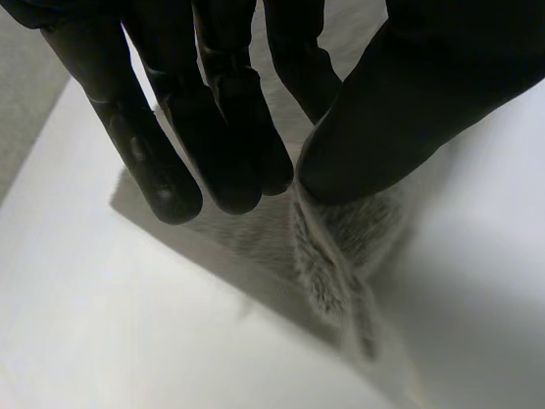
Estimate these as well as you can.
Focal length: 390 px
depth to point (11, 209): 23.4 inches
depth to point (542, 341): 6.6 inches
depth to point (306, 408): 8.5 inches
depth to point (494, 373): 6.8 inches
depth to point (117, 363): 12.5 inches
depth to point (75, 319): 14.7 inches
